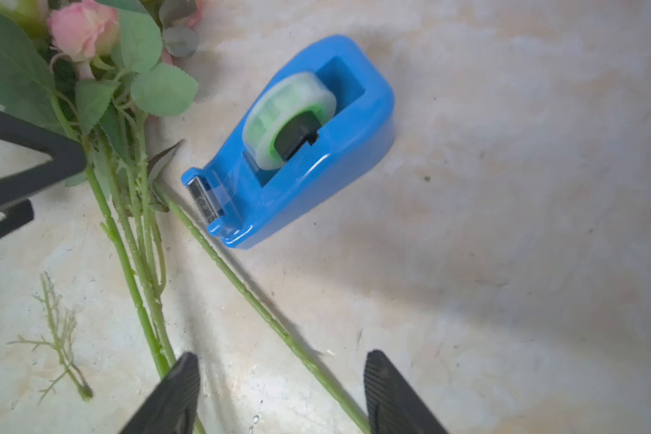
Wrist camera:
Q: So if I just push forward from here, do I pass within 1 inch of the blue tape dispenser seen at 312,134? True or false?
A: false
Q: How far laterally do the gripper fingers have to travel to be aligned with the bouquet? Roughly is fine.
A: left 6 inches
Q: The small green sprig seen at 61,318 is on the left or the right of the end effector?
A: left
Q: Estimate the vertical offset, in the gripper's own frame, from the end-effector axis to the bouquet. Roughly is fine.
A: up 4 inches
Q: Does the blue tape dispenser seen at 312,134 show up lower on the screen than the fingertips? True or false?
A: false
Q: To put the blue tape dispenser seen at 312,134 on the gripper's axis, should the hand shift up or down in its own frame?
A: up
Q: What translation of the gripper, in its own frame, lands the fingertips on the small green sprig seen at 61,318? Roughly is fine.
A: left 7 inches / down 4 inches / forward 4 inches
